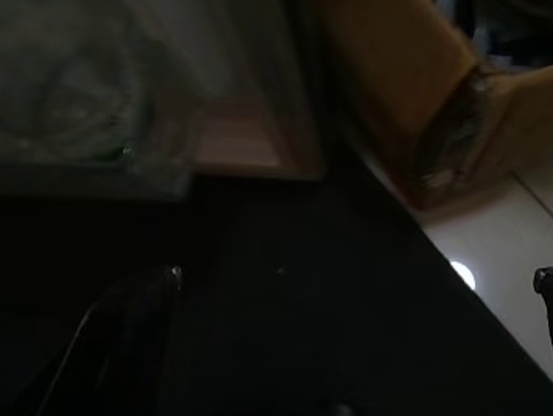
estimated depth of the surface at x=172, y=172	30.0 centimeters.
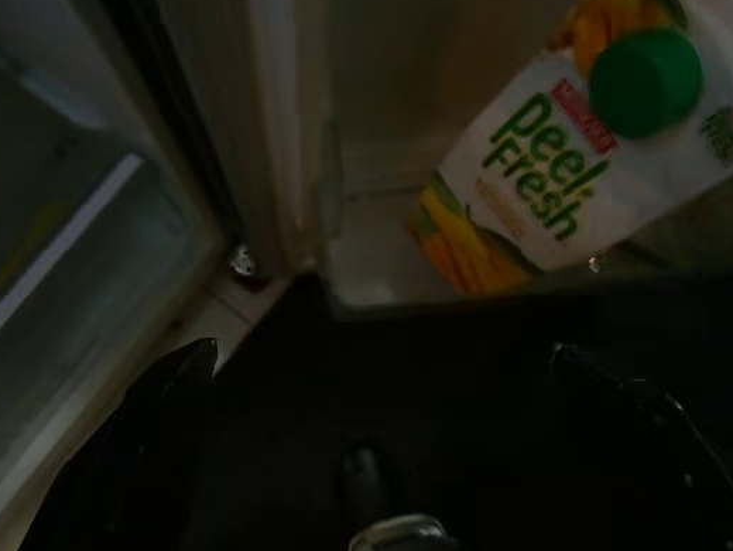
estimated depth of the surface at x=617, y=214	18.2 centimeters.
